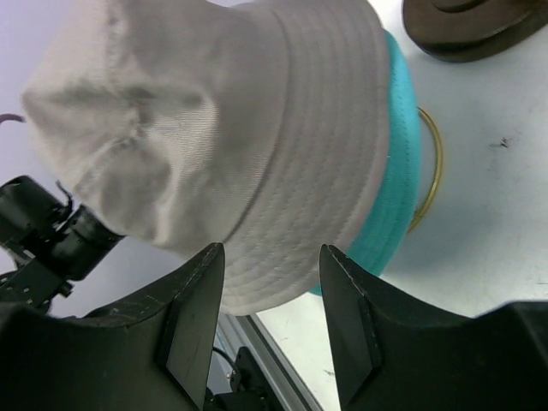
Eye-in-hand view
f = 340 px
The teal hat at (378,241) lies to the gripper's right.
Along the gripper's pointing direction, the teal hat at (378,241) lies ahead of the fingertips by 2.7 cm.
